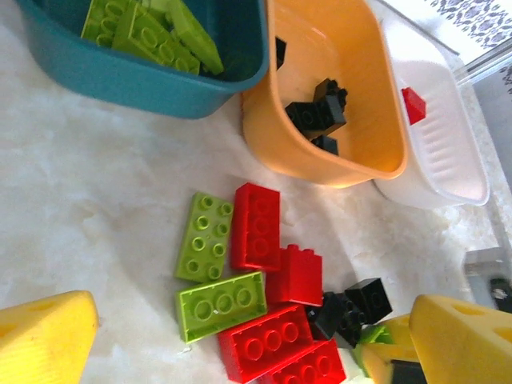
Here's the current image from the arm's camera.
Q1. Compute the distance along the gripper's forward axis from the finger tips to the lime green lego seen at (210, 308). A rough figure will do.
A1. 8 cm

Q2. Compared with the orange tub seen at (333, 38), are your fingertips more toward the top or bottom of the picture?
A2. bottom

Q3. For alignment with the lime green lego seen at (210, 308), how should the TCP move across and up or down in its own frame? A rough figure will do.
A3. left 3 cm, down 8 cm

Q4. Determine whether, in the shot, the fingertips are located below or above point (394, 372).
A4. above

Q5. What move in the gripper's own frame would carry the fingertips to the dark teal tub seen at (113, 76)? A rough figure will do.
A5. left 8 cm, up 5 cm, forward 13 cm

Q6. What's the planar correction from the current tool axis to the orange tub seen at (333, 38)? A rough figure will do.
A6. right 10 cm, up 8 cm

